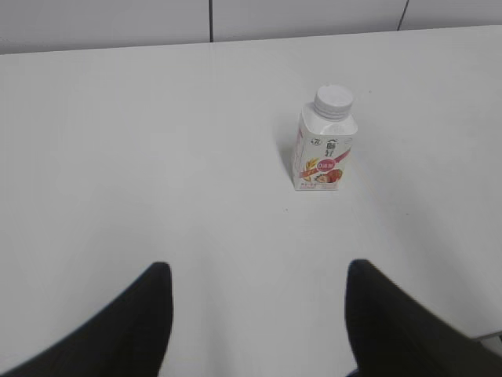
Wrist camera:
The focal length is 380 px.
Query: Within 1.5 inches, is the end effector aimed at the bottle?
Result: Nope
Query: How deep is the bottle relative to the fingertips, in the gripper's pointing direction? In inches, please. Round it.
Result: Ignoring sideways offset, the bottle is ahead of the fingertips along the tool axis by 11 inches.
